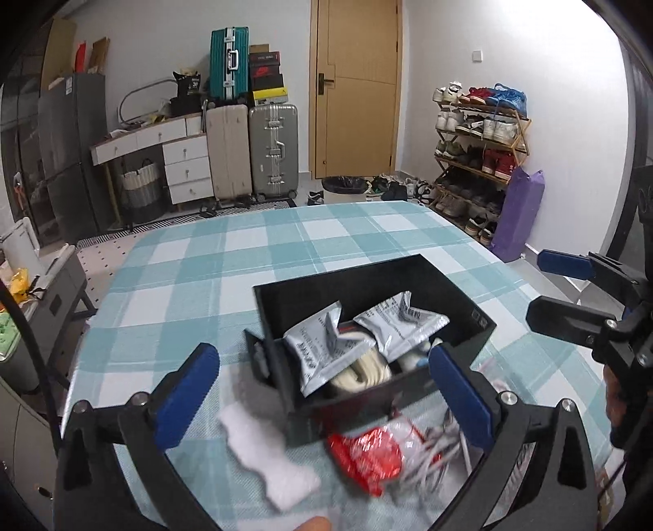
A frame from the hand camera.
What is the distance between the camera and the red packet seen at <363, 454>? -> 13.7 cm
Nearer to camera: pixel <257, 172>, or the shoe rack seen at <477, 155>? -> The shoe rack seen at <477, 155>
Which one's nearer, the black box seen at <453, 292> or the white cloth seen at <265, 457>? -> The white cloth
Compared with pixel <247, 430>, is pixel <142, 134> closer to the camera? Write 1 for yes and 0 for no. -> 0
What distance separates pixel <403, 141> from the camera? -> 230.3 cm
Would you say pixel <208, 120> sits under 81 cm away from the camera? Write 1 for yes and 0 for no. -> 0
